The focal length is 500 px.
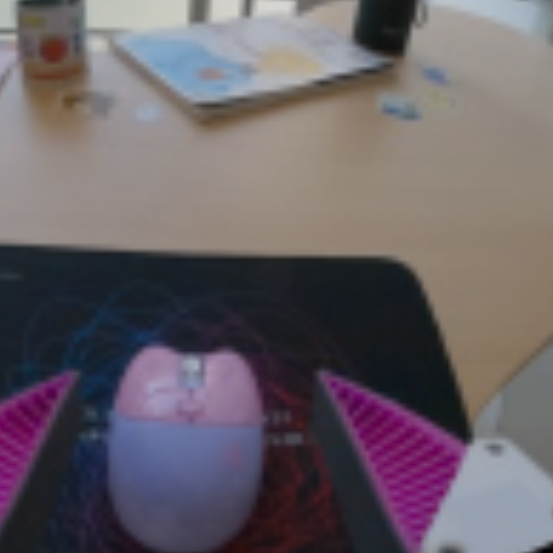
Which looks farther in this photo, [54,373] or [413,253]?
[413,253]

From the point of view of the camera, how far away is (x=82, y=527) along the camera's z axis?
0.610 feet

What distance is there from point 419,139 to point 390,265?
19.3cm

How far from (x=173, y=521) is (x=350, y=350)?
14.2cm

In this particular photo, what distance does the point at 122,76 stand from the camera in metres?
0.461

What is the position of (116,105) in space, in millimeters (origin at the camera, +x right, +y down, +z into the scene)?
(-144, -155, 421)

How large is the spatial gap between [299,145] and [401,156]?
0.096 metres

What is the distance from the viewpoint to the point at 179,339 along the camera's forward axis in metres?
0.264

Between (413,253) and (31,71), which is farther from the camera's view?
(31,71)

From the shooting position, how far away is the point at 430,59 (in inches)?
25.09

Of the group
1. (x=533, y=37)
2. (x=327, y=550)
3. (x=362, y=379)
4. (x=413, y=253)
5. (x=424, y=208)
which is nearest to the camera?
(x=327, y=550)

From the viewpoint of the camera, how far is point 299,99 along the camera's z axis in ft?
1.573

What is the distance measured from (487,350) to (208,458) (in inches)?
7.70

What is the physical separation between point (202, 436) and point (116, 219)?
0.594ft

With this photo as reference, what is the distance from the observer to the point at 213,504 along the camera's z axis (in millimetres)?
177

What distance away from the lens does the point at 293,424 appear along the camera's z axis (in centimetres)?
24.2

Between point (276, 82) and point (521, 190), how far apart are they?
0.872ft

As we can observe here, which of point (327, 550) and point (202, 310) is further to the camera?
point (202, 310)

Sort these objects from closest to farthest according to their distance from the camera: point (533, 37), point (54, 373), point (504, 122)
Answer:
point (54, 373) → point (504, 122) → point (533, 37)

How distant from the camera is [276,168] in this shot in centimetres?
39.1

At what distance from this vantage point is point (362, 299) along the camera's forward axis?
1.002 ft

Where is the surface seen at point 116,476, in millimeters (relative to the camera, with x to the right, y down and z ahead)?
(-60, 82, 182)

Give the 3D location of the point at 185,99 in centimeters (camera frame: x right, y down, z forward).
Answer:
(-8.0, -15.9, 42.5)
